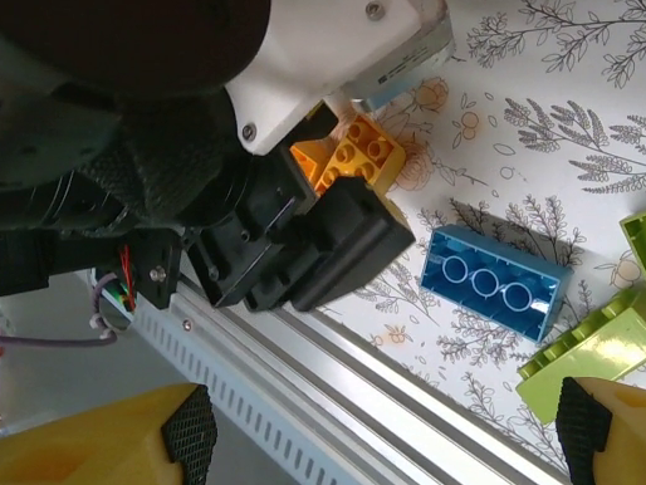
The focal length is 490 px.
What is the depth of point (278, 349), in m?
0.351
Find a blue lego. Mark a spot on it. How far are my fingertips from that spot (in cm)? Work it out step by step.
Where the fingertips would meet: pixel (385, 402), depth: about 9.3 cm
Blue lego: pixel (508, 285), depth: about 22.0 cm
Forward = object depth - fingertip depth = 22.0 - 9.3 = 12.7 cm
Right of the fingertips: about 5.7 cm
Down from the fingertips: about -0.4 cm
Total distance = sqrt(forward^2 + right^2 + down^2) = sqrt(12.7^2 + 5.7^2 + (-0.4)^2) = 13.9 cm
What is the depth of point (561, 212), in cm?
22.4
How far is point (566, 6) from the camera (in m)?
0.213
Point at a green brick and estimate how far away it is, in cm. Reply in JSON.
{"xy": [629, 332], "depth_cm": 18.3}
